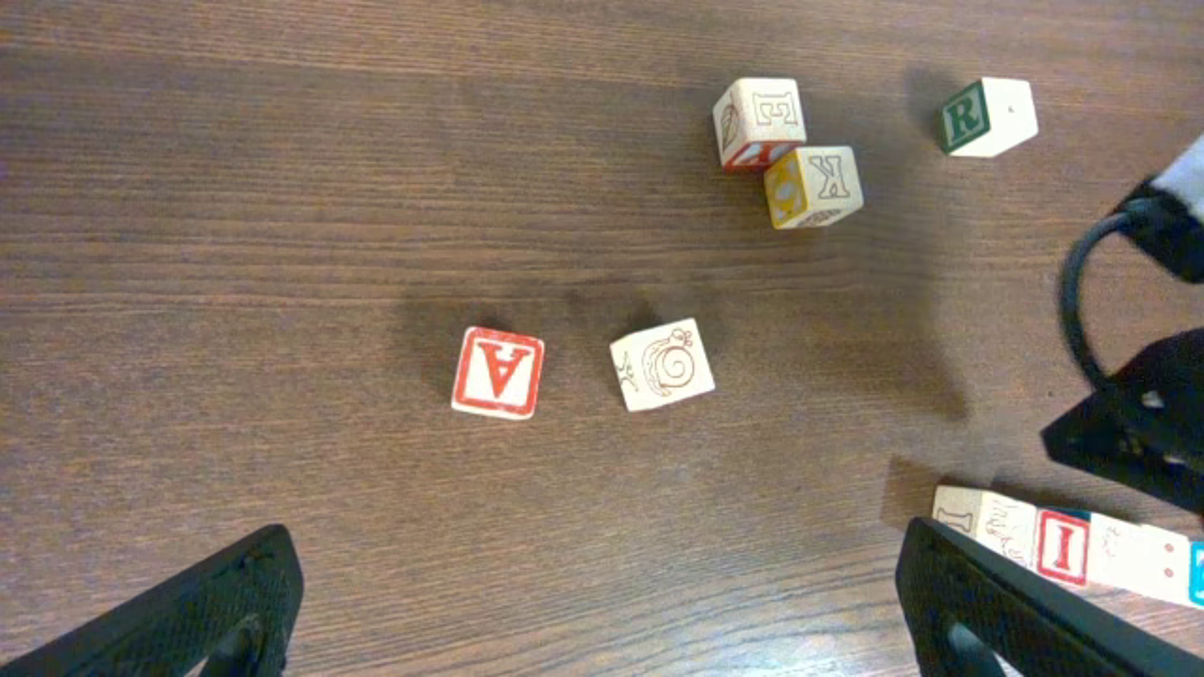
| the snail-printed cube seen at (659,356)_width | 3.6 cm |
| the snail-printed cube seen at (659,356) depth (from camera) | 24.4 cm |
